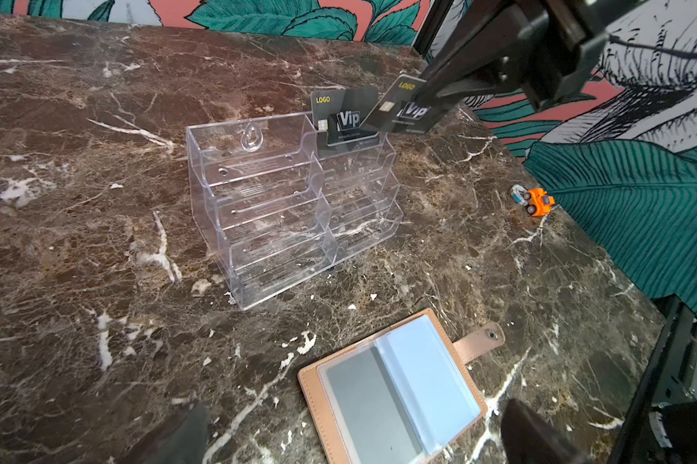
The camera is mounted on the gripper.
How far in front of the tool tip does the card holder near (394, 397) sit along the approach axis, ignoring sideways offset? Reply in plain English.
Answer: In the gripper's forward direction, the gap from the tips to the card holder near (394, 397) measures 11.3 centimetres.
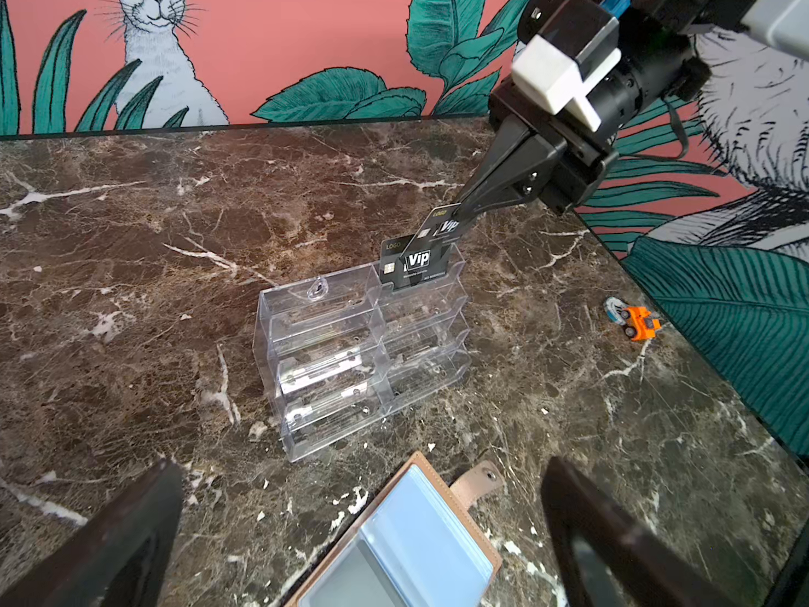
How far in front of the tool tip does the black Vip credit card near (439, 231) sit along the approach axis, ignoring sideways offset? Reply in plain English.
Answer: In the gripper's forward direction, the gap from the tips to the black Vip credit card near (439, 231) measures 24.2 centimetres.
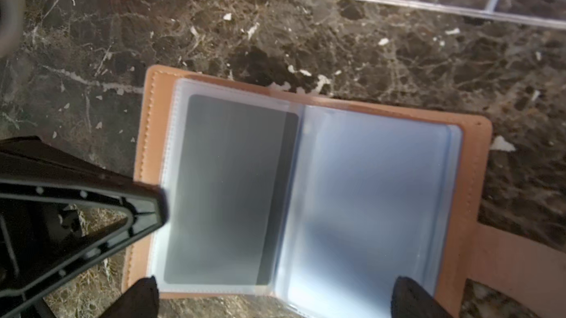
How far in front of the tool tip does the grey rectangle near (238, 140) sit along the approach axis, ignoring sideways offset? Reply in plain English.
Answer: In the gripper's forward direction, the gap from the tips to the grey rectangle near (238, 140) measures 5.2 centimetres.
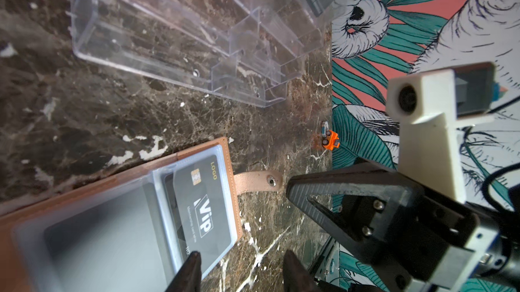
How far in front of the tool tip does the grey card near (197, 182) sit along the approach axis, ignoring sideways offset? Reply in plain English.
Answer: In the gripper's forward direction, the gap from the tips to the grey card near (197, 182) measures 6.7 centimetres.
